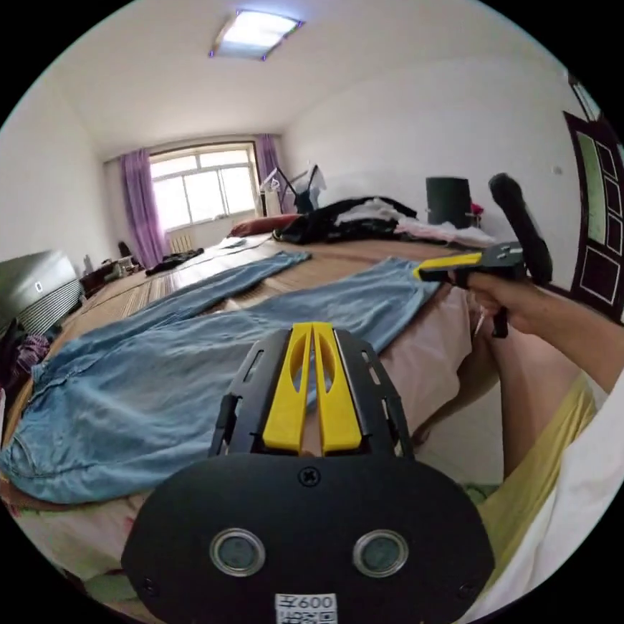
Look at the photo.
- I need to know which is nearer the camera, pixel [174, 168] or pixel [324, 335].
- Pixel [324, 335]
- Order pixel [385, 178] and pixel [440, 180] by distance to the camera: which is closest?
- Pixel [440, 180]
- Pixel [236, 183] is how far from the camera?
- 13.4 feet
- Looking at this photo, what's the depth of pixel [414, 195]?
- 8.3 feet
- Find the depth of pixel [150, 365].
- 0.9 feet
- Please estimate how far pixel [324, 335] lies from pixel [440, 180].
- 8.5 feet
